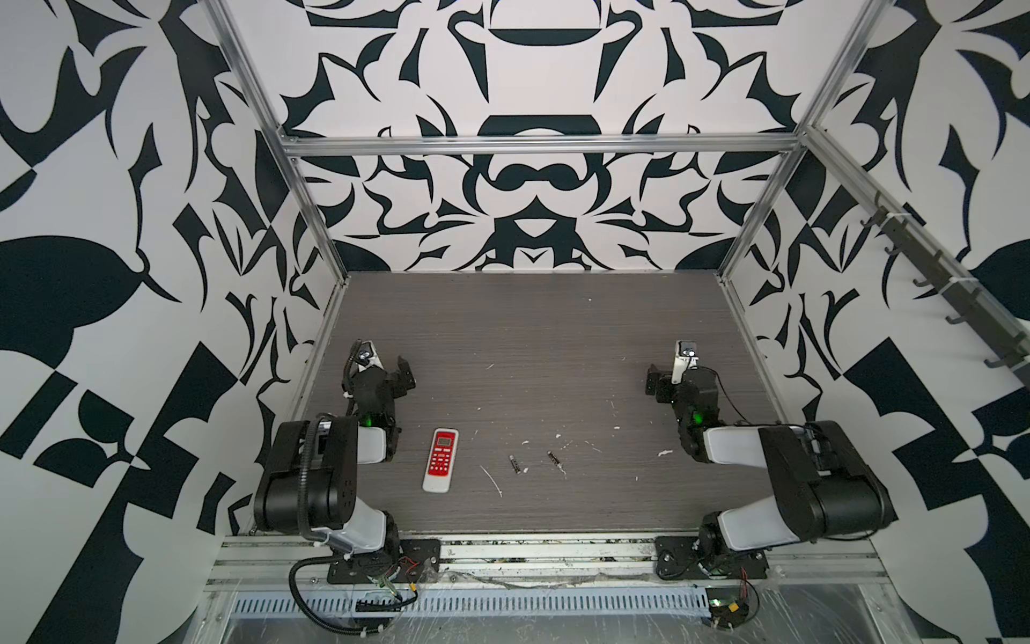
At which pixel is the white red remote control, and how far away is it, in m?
(441, 456), 0.865 m
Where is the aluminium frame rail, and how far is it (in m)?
(445, 141), 0.953 m
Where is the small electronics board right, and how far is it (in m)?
(730, 607), 0.716 m
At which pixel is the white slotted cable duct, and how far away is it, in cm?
(560, 599), 72.1 cm
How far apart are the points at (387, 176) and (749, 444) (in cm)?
95.1
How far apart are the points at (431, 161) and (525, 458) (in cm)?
73.1
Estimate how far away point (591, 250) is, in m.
1.227
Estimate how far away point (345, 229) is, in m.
1.142
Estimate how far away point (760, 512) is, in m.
0.564
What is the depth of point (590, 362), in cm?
103.2
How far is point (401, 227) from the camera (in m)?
1.151
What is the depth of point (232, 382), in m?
0.820
